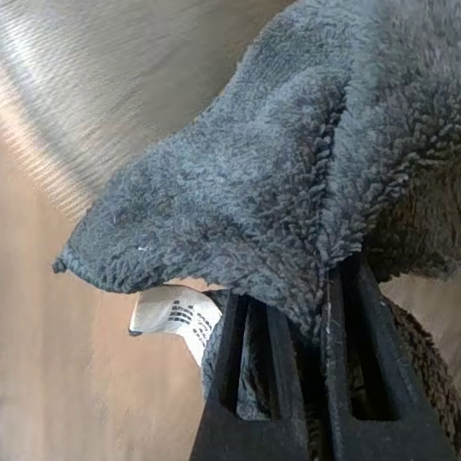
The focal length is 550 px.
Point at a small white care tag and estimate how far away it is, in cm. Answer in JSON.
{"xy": [177, 310], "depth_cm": 12.8}
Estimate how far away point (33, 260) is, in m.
0.66
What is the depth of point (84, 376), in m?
0.61
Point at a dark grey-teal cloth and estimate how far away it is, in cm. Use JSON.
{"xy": [401, 92], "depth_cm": 10.5}
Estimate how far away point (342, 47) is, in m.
0.11
